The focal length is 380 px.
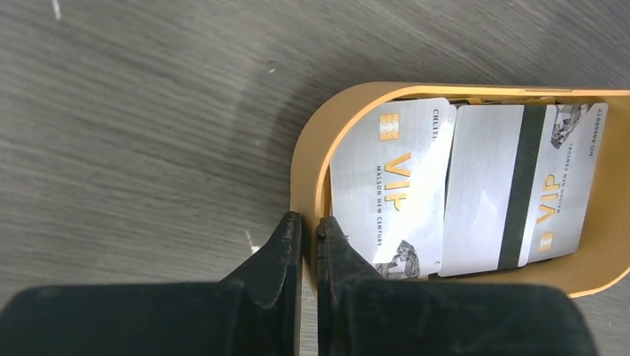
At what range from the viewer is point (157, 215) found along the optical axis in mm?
154

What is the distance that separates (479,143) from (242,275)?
13.3 cm

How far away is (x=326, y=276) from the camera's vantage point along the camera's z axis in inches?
3.43

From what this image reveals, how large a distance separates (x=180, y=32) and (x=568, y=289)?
0.22m

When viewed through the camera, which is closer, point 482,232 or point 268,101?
point 268,101

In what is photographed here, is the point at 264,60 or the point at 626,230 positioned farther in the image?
the point at 626,230

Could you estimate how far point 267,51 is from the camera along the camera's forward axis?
6.02 inches

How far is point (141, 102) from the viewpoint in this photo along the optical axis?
14.1cm

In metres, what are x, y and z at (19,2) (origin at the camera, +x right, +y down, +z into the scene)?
(-0.094, -0.056, 0.121)

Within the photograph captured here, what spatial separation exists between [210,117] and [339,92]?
57 mm

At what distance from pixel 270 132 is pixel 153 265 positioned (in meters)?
0.07

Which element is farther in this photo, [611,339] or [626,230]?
[611,339]

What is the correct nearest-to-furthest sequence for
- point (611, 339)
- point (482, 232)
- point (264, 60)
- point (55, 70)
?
point (55, 70)
point (264, 60)
point (482, 232)
point (611, 339)

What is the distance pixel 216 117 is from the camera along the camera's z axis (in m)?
0.15

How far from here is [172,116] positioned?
0.480 feet

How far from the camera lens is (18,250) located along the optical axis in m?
0.14

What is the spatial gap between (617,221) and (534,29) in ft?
0.37

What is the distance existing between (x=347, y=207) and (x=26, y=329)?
13.9 centimetres

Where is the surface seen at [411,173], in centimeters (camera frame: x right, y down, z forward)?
(4.3, -0.2, 17.0)

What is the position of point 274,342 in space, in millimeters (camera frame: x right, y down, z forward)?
(-5, 22, 50)

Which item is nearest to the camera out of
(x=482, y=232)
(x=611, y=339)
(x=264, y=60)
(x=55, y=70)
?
(x=55, y=70)

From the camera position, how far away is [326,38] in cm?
16.0

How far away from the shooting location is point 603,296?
297mm
